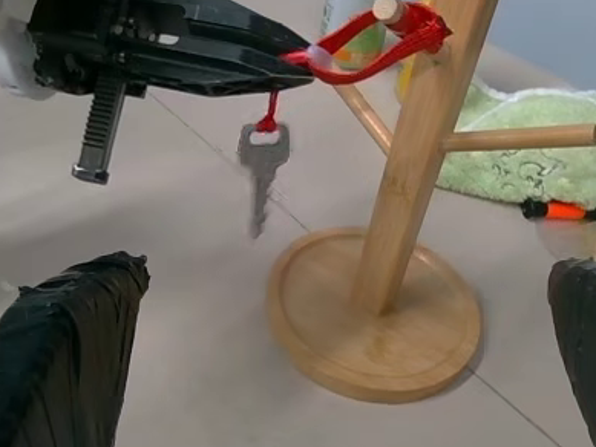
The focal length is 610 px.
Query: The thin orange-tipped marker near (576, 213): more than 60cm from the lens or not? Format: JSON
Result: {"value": false}
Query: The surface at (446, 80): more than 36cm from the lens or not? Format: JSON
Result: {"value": false}
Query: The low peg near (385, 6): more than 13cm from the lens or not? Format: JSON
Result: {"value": true}
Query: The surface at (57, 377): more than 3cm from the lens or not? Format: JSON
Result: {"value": true}
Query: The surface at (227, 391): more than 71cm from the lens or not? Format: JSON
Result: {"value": false}
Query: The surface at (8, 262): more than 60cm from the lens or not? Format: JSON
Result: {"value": false}
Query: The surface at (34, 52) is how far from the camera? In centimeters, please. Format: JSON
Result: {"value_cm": 21.9}
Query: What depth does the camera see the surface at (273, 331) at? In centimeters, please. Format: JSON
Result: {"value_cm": 33.8}
